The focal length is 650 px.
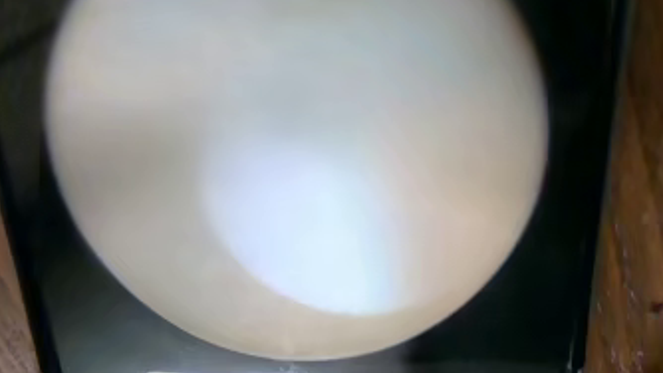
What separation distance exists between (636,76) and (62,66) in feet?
0.219

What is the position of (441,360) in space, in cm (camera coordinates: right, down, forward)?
(1.5, 2.3, 8.5)

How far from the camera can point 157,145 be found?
73mm

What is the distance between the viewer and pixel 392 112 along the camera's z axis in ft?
0.231

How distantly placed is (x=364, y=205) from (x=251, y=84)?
18 mm

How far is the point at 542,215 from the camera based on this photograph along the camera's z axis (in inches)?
3.10

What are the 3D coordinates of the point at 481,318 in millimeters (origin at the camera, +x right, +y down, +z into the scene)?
(20, 17, 83)

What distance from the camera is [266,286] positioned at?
0.078 metres

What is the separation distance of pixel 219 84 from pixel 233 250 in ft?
0.065

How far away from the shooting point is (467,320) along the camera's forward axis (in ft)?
0.273

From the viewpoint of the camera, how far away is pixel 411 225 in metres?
0.075

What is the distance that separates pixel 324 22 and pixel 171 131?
0.068ft

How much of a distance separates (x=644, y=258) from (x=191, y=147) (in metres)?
0.062

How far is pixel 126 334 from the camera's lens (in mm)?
86

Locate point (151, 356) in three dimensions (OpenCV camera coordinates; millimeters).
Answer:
(-24, 23, 87)

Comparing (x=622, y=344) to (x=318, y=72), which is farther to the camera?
(x=622, y=344)

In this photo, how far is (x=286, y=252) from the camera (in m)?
0.076

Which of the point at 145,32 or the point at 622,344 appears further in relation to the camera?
the point at 622,344

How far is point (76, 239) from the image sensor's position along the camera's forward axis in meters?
0.081

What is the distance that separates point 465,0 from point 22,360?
0.080 m
